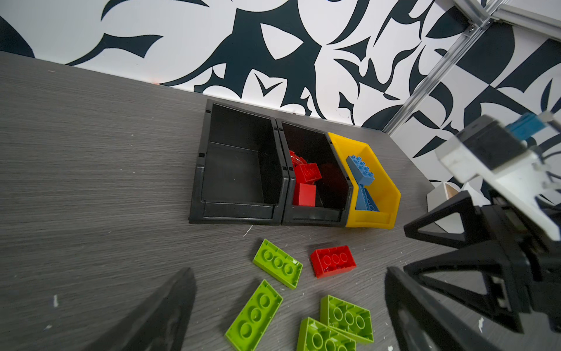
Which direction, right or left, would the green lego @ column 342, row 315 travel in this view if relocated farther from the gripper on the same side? Right
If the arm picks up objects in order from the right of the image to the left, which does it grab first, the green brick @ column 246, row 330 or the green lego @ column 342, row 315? The green lego
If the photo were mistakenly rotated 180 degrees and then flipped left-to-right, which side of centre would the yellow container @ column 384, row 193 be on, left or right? Right
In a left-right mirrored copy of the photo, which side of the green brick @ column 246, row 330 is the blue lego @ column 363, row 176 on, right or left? Left
